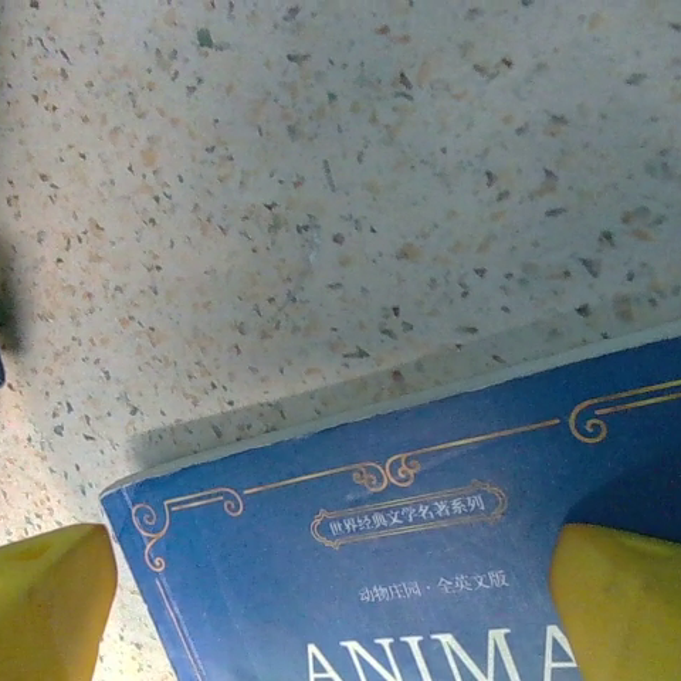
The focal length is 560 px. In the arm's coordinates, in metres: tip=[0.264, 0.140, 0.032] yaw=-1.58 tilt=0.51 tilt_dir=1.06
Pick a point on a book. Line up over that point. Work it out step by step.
Book: pixel (373, 545)
Spot straight below the gripper: (365, 516)
Error right in the picture ≈ 0.002 m
Error up in the picture ≈ -0.006 m
Picture right, in the arm's axes = (cos(yaw), sin(yaw)) = (cos(-1.58), sin(-1.58)) = (-0.009, -1.000)
Picture up, in the arm's axes = (-sin(yaw), cos(yaw)) = (1.000, -0.009)
Move = error right × picture right + error up × picture up = 0.002 × (-0.009, -1.000) + (-0.006) × (1.000, -0.009) = (-0.006, -0.002) m
Target = tip + move = (0.264, 0.140) + (-0.006, -0.002) = (0.258, 0.138) m
Distance to move = √((-0.006)² + (-0.002)²) = 0.006 m
Already lined up (within 0.02 m)? 0.006 < 0.02, so yes
